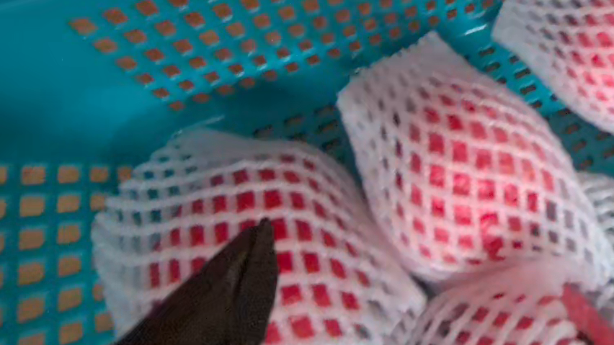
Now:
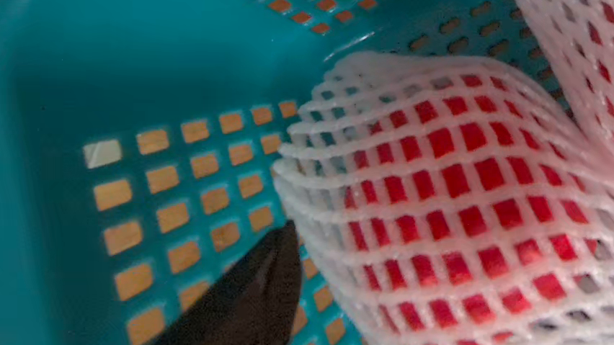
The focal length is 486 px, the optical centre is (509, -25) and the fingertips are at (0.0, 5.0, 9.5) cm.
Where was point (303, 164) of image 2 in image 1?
[123, 214]
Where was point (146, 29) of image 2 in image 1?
[19, 80]
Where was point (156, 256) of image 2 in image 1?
out of view
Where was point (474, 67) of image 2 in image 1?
[293, 149]
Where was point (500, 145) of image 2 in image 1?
[292, 209]
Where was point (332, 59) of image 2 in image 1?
[180, 133]
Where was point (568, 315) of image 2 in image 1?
out of view
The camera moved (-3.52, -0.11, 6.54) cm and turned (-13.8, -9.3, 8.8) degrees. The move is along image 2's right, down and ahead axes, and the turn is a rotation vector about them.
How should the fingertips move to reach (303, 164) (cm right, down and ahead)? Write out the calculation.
In image 1: (123, 214)
Lens distortion: small
Corrected for the turn = (123, 214) rotated by (13.8, 9.3, -8.8) degrees = (288, 107)
Shift in y = 107 - 164 = -57 px
Pixels from centre = 107 - (-25) = 132 px
Depth = (focal length * move down - pixels from centre * move ahead) / shift = (486 * (-0.11) - 132 * 6.54) / (-57) = (-53.46 - 863.28) / (-57) = -916.74 / (-57) = 16.1 cm
Right of the camera: about -6.9 cm
Down from the camera: about 5.9 cm
Offset = (right, down, depth) - fingertips = (-6.9, 5.9, 16.1) - (0.0, 5.0, 9.5) = (-6.9, 0.9, 6.6) cm
Between the fingers? no
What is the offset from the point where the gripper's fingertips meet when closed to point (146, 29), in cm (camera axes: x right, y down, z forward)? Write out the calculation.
In image 1: (19, 80)
Lens distortion: small, but non-square pixels can throw off triangulation
Depth by eye: about 14.4 cm
Right of the camera = (x - centre x) * depth / focal length = (146 - 509) * 14.4 / 486 = -10.8 cm
Down from the camera = (y - centre y) * depth / focal length = (29 - (-25)) * 14.4 / 486 = 1.6 cm
Offset = (right, down, depth) - fingertips = (-10.8, 1.6, 14.4) - (0.0, 5.0, 9.5) = (-10.8, -3.4, 4.9) cm
Between the fingers? no
